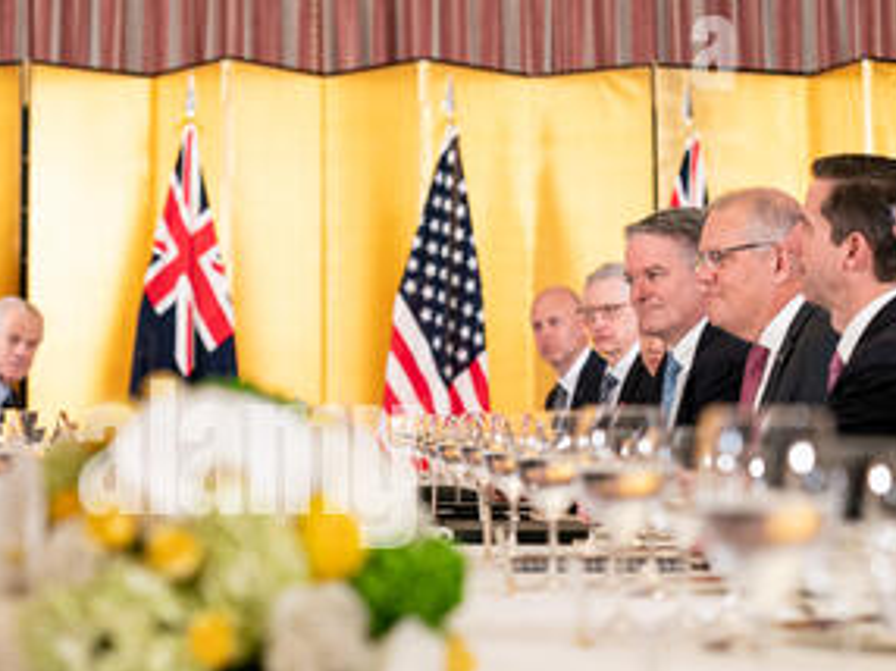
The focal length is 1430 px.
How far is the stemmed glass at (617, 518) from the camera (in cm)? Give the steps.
Edges: (623, 406), (623, 622)
Real span ≈ 25.3 cm
Span in pixels = 622 − 406 = 216 px
Distance = focal length × real span / span in pixels = 1430 × 25.3 / 216 = 167.5 cm
